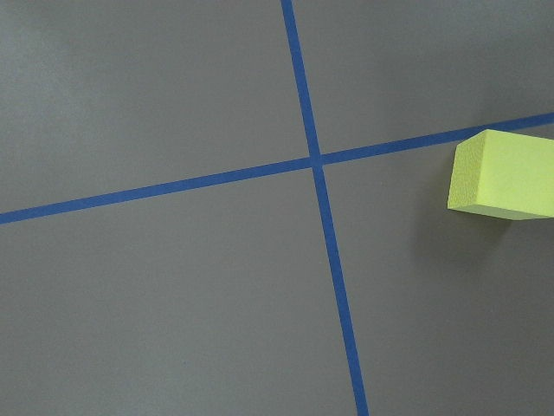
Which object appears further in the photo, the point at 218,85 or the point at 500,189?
the point at 218,85

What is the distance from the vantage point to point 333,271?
1.226ft

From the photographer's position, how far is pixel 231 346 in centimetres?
37.5

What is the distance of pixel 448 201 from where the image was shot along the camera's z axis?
0.368 metres

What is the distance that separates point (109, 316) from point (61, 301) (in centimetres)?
4.9

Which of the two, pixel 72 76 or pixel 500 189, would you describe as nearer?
pixel 500 189

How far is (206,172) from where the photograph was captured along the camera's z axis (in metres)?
0.381

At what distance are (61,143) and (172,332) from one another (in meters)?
0.210

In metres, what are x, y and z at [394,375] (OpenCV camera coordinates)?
(0.108, 0.152, 0.369)

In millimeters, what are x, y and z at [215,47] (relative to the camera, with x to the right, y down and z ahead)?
(-59, -155, 385)

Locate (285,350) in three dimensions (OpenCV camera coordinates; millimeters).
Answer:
(8, 131, 373)

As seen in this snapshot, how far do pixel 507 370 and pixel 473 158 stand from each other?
0.651 feet

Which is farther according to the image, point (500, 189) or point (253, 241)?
point (253, 241)

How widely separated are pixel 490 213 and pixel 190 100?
11.51 inches

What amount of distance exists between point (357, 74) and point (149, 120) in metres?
0.203

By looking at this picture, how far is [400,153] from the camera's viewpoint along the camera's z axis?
375 millimetres

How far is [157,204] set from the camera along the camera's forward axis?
38.2cm

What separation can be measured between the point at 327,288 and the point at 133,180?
210 mm

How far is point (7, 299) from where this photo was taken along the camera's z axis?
0.384m

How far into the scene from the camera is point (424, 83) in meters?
0.377

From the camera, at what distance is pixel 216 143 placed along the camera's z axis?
382 millimetres
